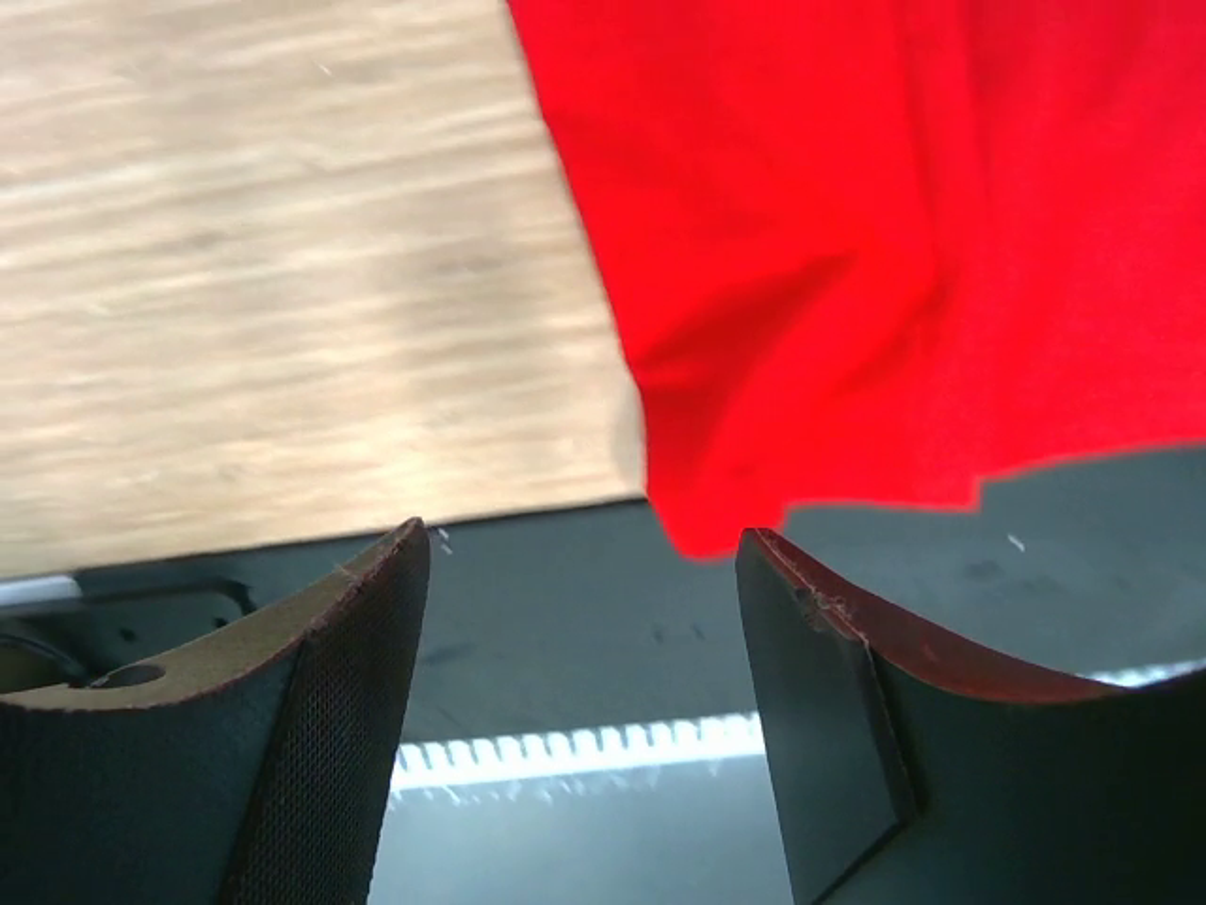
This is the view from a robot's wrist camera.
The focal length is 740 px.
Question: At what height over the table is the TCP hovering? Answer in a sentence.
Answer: The drop is 117 mm.

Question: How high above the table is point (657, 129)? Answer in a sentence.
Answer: It's 0 mm up.

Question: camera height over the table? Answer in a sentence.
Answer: It's 247 mm up.

